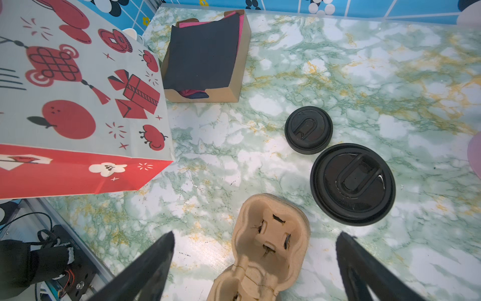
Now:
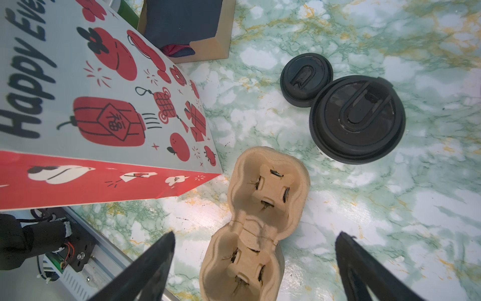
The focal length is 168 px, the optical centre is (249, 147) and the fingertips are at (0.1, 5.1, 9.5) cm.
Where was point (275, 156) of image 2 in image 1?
[278, 206]
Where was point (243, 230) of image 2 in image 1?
[245, 276]
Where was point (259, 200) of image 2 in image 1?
[261, 244]
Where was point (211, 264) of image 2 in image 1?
out of view
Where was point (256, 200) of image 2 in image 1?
[258, 243]
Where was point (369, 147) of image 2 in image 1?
[363, 213]
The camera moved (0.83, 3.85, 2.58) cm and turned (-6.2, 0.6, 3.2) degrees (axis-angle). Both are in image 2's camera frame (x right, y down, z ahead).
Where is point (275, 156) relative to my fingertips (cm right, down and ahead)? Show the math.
In image 1: (278, 206)
Lens distortion: small, but non-square pixels can throw off triangulation
Depth by eye: about 22.4 cm
Right of the camera = (x - centre x) * depth / focal length = (275 - 249) * 22.4 / 168 = 3.5 cm
Down from the camera = (y - centre y) * depth / focal length = (156 - 147) * 22.4 / 168 = 1.2 cm
From the fingertips = (right, down, depth) - fingertips = (3.5, 1.2, 22.4) - (0.1, 5.1, 9.5) = (3.4, -3.9, 12.9) cm
Would the fingertips close on that exact spot? no
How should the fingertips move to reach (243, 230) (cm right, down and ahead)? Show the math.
In image 1: (245, 276)
Lens distortion: small, but non-square pixels can throw off triangulation
Depth by eye: about 22.1 cm
Right of the camera: about -0.8 cm
Down from the camera: about 10.2 cm
From the fingertips = (right, down, depth) - fingertips = (-0.8, 10.2, 22.1) - (0.1, 5.1, 9.5) = (-0.9, 5.1, 12.6) cm
Would the fingertips close on that exact spot? no
